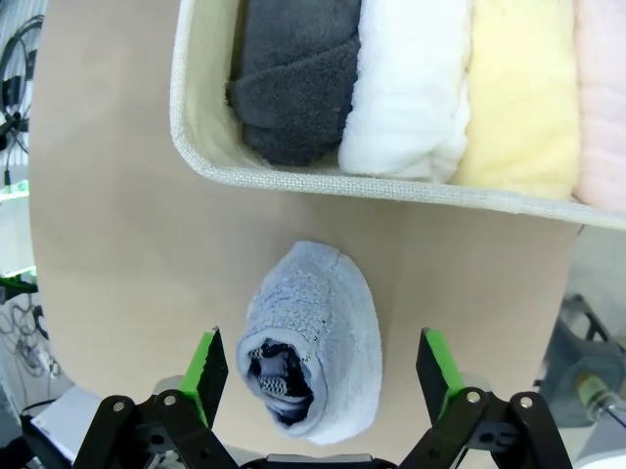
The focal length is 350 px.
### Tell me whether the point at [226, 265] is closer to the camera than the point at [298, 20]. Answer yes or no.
no

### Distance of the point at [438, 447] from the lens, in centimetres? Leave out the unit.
7.2

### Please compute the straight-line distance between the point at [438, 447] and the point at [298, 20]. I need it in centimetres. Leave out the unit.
20.0

